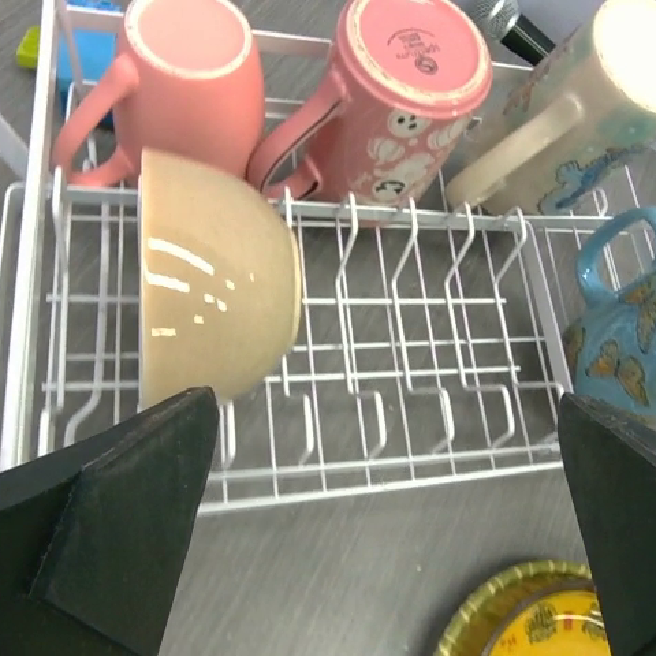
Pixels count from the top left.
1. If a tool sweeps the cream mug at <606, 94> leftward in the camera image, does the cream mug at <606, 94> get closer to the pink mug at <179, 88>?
Yes
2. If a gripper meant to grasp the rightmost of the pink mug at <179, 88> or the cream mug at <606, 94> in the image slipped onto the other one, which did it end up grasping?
The pink mug
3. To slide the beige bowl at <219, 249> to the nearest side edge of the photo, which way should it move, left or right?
Left
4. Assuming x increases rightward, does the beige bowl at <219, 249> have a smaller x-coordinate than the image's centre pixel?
Yes
